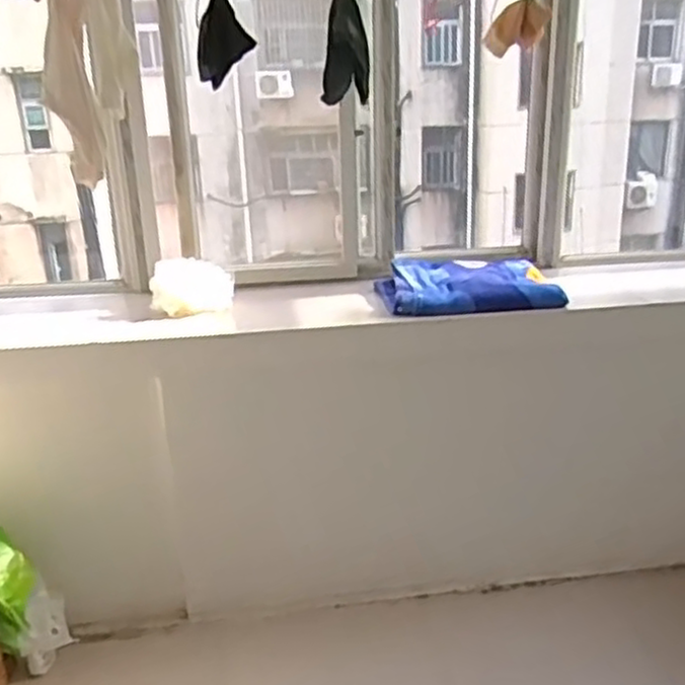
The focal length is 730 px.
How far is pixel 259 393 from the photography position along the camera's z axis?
85.96 inches

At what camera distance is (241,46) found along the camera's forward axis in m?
1.29

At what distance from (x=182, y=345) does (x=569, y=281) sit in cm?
140.2

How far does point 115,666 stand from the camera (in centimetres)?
199.9

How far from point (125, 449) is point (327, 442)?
1.974ft

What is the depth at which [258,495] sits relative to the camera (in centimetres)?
221.4

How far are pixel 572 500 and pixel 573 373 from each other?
42.2 cm

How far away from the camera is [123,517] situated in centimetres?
219.1

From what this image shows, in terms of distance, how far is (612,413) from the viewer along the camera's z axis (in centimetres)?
221.4

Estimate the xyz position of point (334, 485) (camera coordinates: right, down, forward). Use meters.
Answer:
(-0.023, 0.446, 2.260)

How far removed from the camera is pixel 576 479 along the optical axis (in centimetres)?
229.2

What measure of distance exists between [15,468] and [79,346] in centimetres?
42.8

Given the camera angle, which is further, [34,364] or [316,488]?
[316,488]

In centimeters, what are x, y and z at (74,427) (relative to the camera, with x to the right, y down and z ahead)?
(-77.5, 24.5, 212.9)

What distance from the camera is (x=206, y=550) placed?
7.261ft

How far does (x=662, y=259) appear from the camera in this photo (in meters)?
2.60

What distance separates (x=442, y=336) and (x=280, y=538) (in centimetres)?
78.6

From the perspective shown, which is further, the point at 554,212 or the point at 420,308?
the point at 554,212

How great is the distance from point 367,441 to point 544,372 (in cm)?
58.7

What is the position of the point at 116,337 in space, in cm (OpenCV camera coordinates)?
(-62.2, -1.2, 202.4)

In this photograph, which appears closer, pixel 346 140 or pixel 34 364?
pixel 34 364
